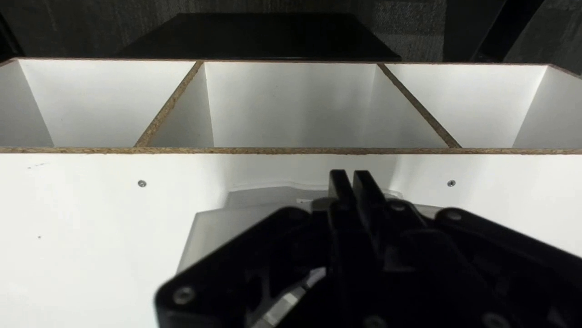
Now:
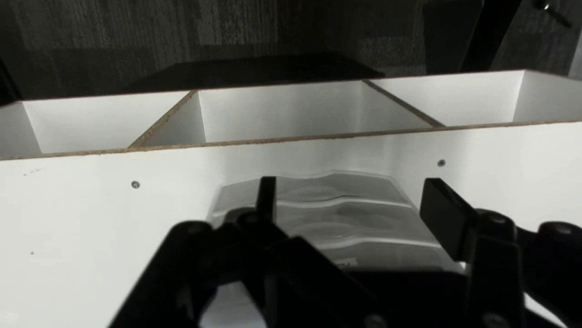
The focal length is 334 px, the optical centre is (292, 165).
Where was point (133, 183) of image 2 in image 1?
[140, 182]
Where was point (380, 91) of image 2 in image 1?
[394, 81]
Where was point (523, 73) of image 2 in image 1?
[545, 68]
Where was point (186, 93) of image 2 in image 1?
[192, 64]
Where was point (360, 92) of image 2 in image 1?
[374, 76]
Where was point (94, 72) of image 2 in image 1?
[91, 15]
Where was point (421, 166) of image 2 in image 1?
[431, 185]
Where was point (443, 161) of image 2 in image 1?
[453, 182]
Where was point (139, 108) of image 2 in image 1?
[142, 75]
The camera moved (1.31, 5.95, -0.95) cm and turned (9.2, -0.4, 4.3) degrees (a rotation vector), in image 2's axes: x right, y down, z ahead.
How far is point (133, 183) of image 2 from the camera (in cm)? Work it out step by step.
Same point in image 1: (140, 182)
Lens distortion: small
With the camera's turn undone = (140, 182) rotated by (-9.2, 0.4, -4.3) degrees = (143, 248)
Parallax in y = 248 - 183 = 65 px
Pixels from centre = 248 - 165 = 83 px
Depth = (focal length × move down - pixels from centre × move ahead) / parallax = (334 × 5.95 - 83 × (-0.95)) / 65 = (1987.3 - (-78.85)) / 65 = 2066.15 / 65 = 31.8 cm
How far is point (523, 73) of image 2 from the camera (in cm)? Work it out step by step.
Same point in image 1: (545, 68)
Lens distortion: small
With the camera's turn undone = (545, 68) rotated by (-9.2, 0.4, -4.3) degrees = (533, 106)
Parallax in y = 106 - 73 = 33 px
Pixels from centre = 106 - 165 = -59 px
Depth = (focal length × move down - pixels from centre × move ahead) / parallax = (334 × 5.95 - (-59) × (-0.95)) / 33 = (1987.3 - 56.05) / 33 = 1931.25 / 33 = 58.5 cm
